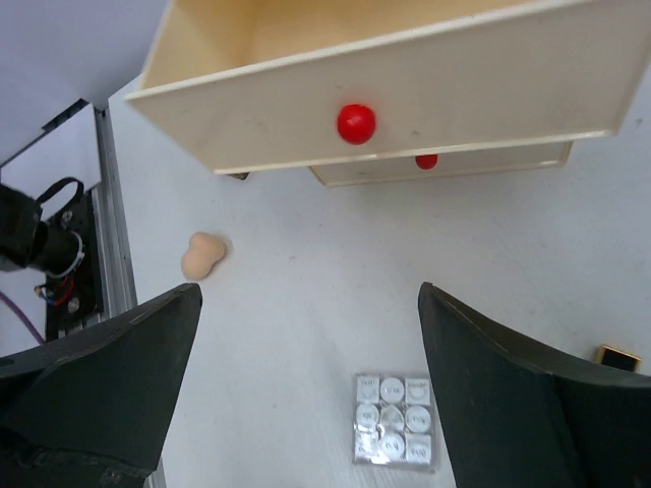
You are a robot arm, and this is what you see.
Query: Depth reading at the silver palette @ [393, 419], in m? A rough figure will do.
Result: 0.31 m.
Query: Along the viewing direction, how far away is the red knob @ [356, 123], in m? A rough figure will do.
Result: 0.18 m.
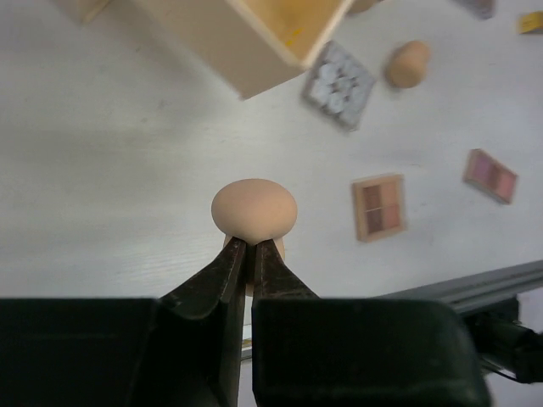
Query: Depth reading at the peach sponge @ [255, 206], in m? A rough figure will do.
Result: 0.13 m.
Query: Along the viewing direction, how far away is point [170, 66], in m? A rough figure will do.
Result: 0.28 m.
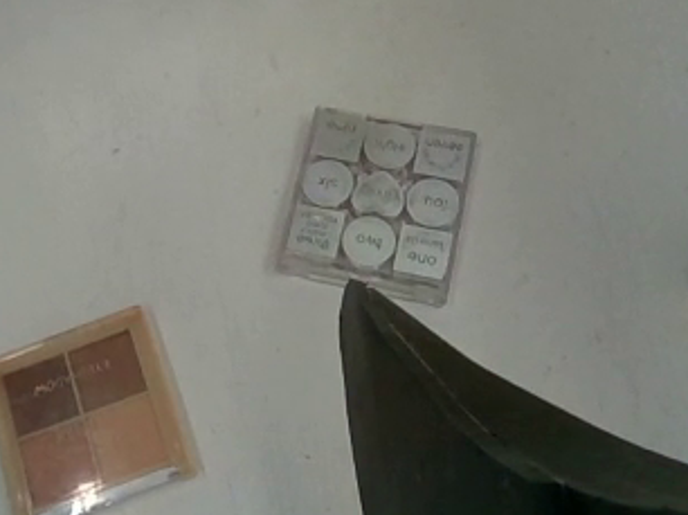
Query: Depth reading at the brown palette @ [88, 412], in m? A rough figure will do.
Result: 0.32 m.
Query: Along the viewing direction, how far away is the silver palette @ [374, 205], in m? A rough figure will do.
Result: 0.35 m.
